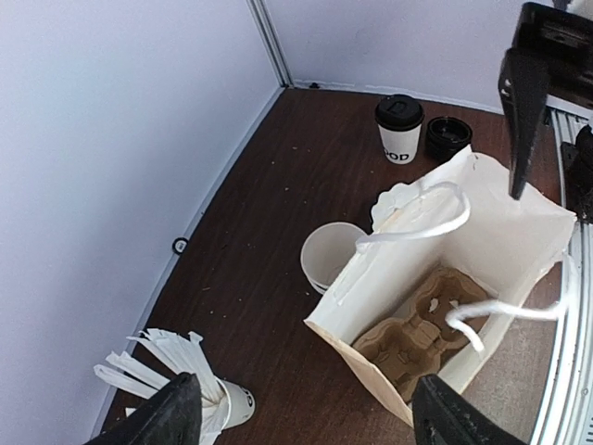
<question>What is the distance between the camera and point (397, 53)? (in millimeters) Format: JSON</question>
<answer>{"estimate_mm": 639}</answer>
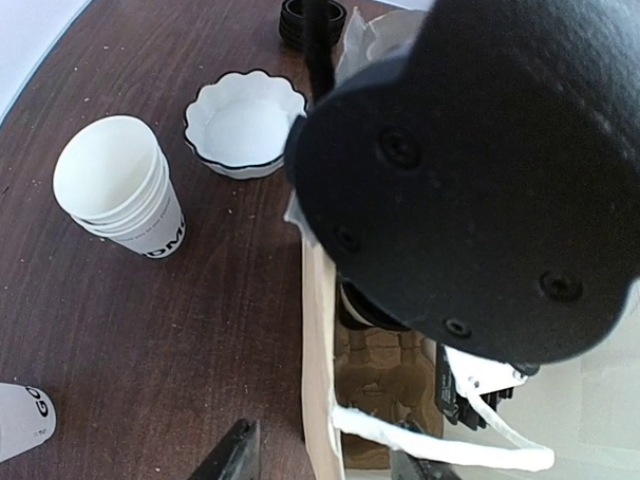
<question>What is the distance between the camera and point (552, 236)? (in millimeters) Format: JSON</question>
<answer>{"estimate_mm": 38}</answer>
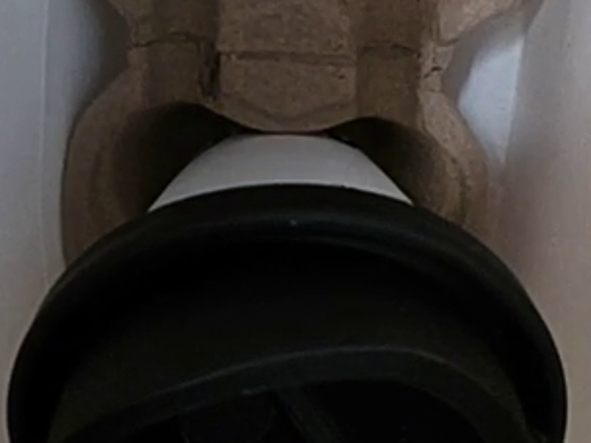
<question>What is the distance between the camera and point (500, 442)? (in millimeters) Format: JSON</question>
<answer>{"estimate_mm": 75}</answer>
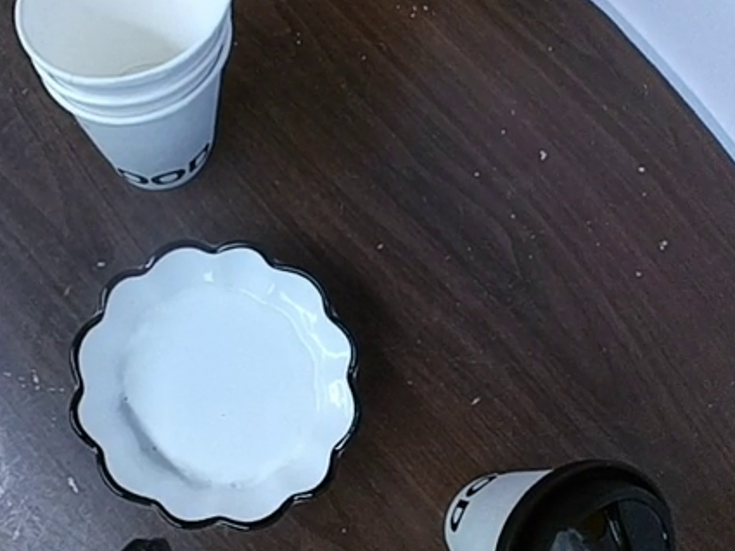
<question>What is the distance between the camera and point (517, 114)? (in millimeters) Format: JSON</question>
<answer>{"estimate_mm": 389}</answer>
